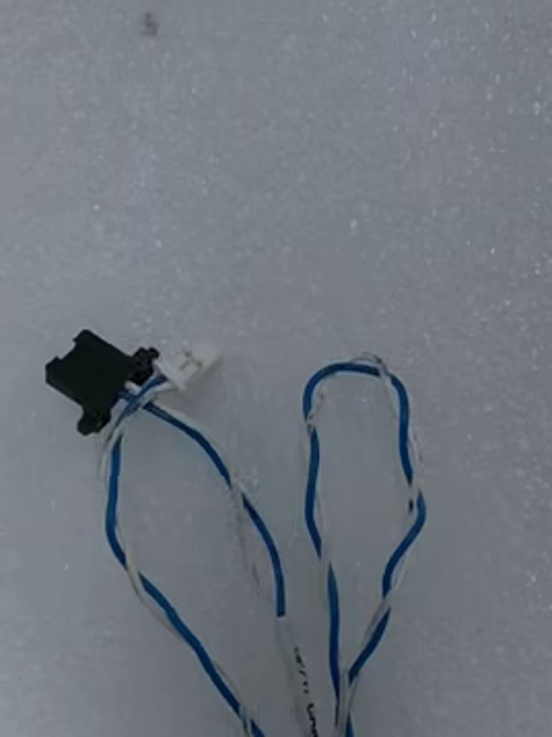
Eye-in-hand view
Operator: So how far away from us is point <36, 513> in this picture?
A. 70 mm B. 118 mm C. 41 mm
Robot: B
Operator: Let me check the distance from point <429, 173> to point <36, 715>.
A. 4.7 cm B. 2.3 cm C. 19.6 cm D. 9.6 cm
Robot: D
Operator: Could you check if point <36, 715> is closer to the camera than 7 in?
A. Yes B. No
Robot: A
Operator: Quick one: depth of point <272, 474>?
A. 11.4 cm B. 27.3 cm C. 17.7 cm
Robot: A
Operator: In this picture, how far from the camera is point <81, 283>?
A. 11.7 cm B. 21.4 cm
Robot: A
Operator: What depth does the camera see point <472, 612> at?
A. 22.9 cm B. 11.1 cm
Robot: B
